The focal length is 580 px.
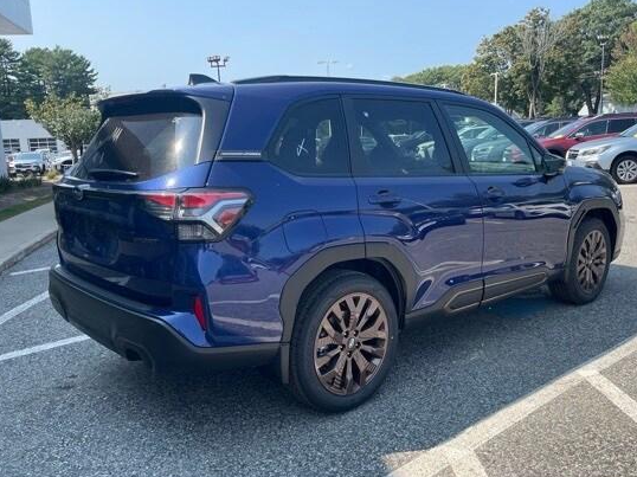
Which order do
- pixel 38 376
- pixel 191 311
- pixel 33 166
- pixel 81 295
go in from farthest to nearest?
pixel 33 166 > pixel 38 376 > pixel 81 295 > pixel 191 311

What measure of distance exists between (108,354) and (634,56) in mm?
52768

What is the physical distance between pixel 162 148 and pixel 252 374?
164 cm

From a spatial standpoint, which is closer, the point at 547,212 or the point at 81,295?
the point at 81,295

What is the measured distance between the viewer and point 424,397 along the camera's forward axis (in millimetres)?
3401

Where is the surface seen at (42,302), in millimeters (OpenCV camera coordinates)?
(-2689, 623, 5718)

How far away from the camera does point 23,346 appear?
4.50 m

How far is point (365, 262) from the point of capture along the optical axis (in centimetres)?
332

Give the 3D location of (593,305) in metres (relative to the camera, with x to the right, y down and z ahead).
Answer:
(2.39, 0.58, 4.94)

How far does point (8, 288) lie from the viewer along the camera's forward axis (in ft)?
20.9

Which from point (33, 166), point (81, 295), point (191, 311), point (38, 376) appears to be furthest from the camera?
point (33, 166)

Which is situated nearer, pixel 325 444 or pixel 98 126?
pixel 325 444

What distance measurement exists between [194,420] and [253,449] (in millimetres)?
478

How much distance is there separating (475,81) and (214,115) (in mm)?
60958

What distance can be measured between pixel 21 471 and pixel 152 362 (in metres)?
0.81

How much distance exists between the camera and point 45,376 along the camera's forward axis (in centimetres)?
389

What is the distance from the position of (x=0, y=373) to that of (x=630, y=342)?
14.5ft

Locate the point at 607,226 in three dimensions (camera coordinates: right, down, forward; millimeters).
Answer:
(2617, -107, 5157)

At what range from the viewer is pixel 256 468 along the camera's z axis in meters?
2.76

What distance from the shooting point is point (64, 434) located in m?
3.13

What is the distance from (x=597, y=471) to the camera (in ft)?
8.63

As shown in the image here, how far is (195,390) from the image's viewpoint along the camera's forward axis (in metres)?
3.60

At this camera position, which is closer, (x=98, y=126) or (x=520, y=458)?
(x=520, y=458)
